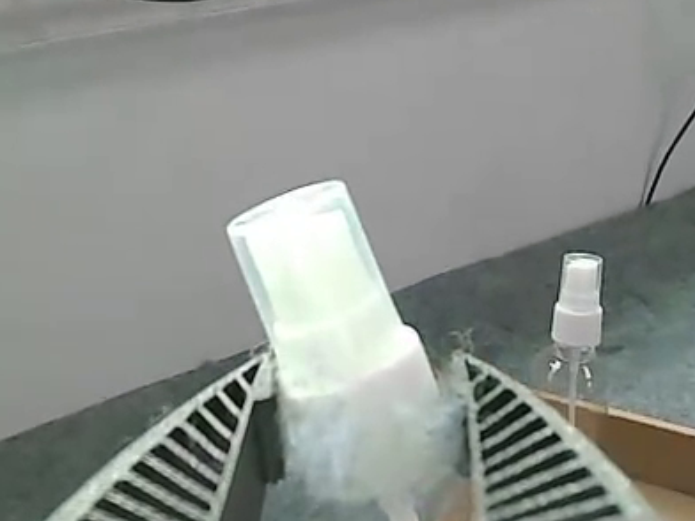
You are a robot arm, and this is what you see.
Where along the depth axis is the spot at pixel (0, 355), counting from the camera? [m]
It's about 0.457 metres away.
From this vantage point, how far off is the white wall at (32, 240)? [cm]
The depth is 43.8 centimetres.
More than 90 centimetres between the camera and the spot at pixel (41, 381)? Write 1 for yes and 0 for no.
0
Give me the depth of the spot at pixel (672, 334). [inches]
Its depth is about 22.4 inches.
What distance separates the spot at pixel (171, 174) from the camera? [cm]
Close to 46.5 centimetres.
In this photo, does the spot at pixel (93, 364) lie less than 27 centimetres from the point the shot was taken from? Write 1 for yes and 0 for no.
0
